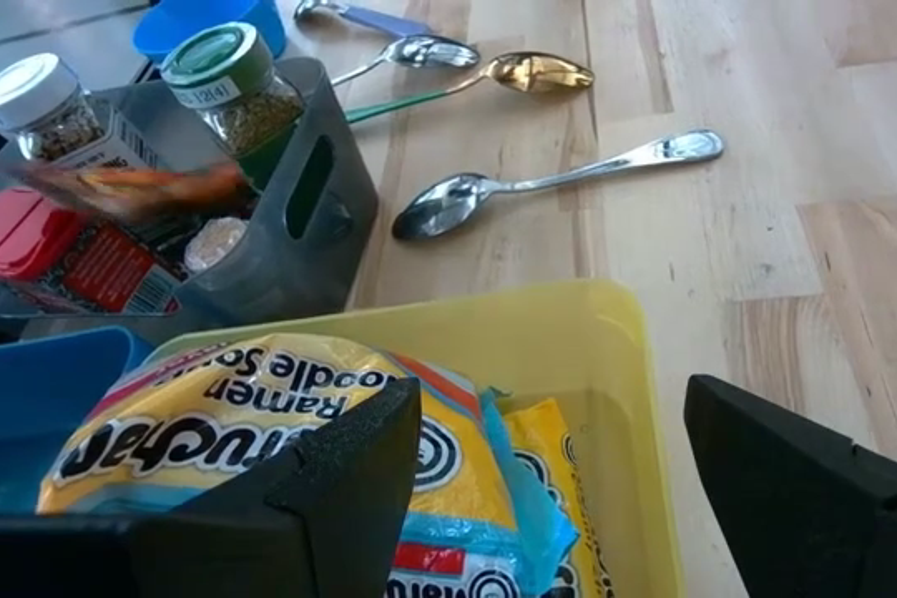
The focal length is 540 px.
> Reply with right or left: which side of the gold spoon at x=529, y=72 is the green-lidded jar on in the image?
left
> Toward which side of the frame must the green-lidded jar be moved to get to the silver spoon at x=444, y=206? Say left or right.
right
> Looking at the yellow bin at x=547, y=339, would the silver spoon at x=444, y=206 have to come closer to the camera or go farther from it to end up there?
closer
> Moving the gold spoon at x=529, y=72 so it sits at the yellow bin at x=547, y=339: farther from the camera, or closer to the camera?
closer
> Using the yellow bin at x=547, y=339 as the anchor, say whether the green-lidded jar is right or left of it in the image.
left
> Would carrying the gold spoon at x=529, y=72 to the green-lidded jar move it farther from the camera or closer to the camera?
closer
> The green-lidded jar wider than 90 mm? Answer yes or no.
no
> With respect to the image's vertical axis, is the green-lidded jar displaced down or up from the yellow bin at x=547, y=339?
up
